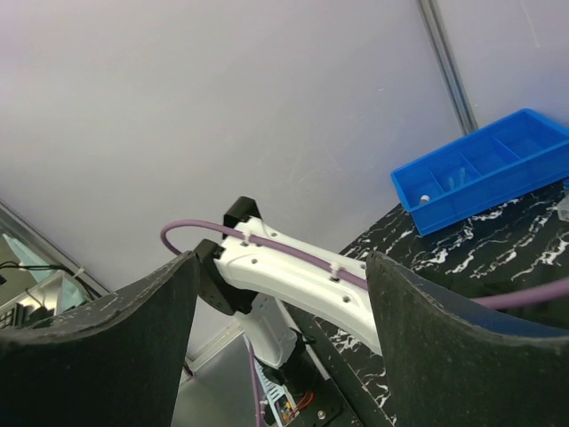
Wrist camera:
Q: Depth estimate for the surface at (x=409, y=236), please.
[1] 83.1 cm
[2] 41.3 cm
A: [1]
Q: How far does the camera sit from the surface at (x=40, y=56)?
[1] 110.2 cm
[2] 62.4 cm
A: [2]
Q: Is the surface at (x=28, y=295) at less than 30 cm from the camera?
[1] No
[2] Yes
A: [1]
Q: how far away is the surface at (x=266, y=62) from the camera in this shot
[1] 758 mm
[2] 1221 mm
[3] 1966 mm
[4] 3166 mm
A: [1]
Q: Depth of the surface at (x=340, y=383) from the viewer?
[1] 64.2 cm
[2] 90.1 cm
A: [1]
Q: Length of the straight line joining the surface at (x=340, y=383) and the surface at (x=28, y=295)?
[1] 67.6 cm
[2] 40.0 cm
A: [1]
